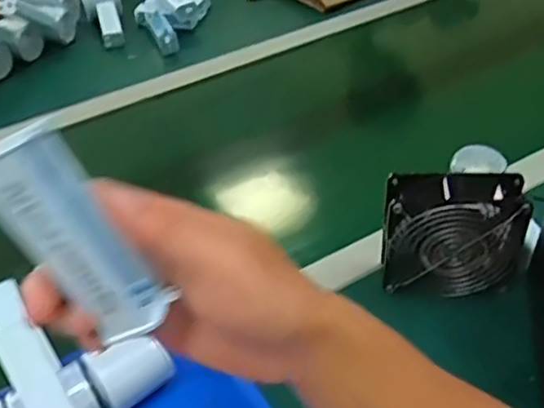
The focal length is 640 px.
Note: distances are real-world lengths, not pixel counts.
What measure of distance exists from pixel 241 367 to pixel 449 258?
312 millimetres

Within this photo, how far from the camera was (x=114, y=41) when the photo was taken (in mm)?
1040

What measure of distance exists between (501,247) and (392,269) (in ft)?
0.320

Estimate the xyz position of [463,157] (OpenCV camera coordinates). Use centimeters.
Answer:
(20.1, -4.9, 66.3)

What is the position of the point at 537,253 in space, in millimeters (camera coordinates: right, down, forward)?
(237, 44, 563)

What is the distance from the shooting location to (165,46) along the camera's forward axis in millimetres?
1014

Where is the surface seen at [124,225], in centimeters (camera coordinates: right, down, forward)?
(-6.2, 0.9, 27.0)

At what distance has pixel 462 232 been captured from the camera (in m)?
0.545

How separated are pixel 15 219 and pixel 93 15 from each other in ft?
2.950

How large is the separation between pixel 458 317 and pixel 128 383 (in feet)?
1.023

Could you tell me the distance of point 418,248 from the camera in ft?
1.855

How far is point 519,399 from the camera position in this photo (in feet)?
2.029

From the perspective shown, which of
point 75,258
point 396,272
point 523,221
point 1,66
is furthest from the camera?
point 1,66

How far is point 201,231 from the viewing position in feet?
0.871

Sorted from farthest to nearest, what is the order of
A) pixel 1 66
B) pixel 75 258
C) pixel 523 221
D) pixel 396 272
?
pixel 1 66 > pixel 396 272 > pixel 523 221 > pixel 75 258

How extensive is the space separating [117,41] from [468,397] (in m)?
0.863

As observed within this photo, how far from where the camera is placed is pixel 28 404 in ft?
1.496

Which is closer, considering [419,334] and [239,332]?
[239,332]

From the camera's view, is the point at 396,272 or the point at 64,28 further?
the point at 64,28

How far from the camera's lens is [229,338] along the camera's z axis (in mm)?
286

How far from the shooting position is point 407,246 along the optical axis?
0.568 meters

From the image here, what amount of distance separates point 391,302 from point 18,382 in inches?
13.11

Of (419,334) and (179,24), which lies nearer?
(419,334)
